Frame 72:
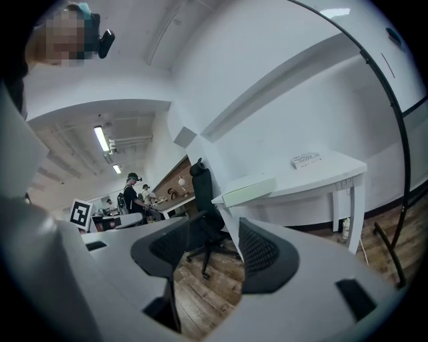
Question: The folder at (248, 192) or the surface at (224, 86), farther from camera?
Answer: The surface at (224, 86)

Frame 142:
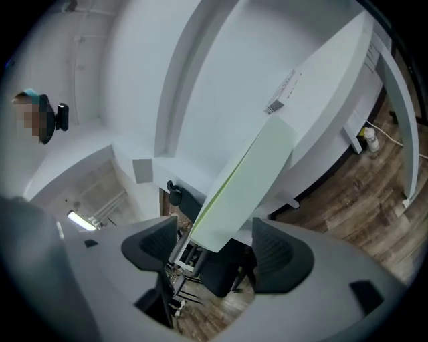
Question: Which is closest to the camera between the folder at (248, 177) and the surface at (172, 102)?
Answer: The folder at (248, 177)

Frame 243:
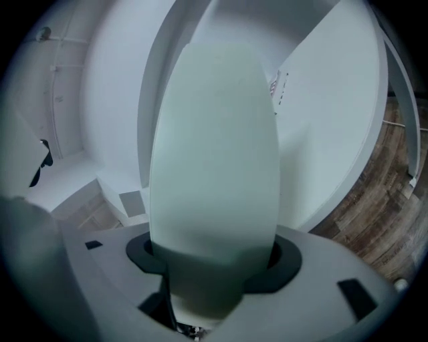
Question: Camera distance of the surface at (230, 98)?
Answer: 6.2cm

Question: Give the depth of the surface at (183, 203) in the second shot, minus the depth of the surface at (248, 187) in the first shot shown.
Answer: 48.2cm

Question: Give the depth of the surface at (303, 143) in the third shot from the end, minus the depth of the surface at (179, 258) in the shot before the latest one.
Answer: -22.0cm

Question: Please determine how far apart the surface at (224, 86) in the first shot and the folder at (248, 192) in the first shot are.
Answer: 103.9cm

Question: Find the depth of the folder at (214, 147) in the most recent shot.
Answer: 5.9cm

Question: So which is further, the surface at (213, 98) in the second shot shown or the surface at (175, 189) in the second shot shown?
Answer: The surface at (175, 189) in the second shot shown

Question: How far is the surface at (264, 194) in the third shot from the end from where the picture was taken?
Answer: 40.5cm

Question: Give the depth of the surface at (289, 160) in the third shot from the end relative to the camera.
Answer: 77.6cm

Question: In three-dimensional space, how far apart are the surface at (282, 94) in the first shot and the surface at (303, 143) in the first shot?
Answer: 46.2cm

